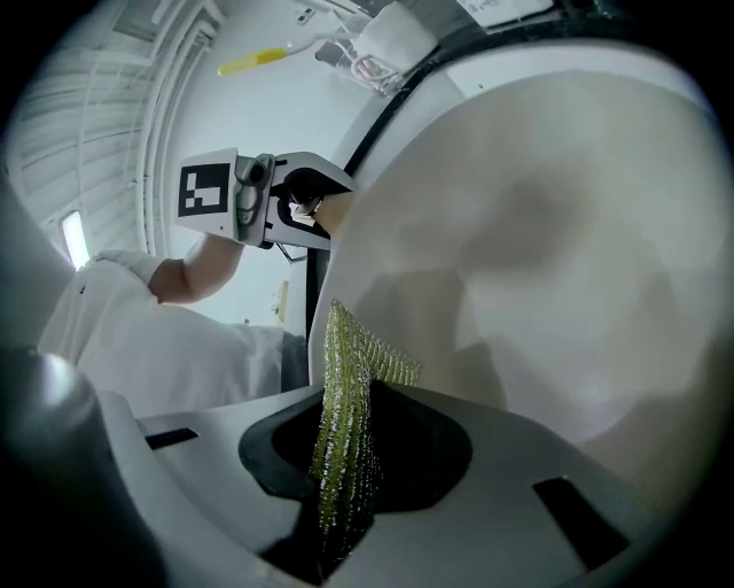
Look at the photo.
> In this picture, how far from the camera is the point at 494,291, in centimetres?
12.4 centimetres
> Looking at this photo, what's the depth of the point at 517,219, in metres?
0.115 metres
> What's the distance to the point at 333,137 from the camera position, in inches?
16.8 inches
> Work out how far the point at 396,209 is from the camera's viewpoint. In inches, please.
6.1 inches
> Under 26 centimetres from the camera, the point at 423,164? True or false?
true
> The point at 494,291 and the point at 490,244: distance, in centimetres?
4.3 centimetres
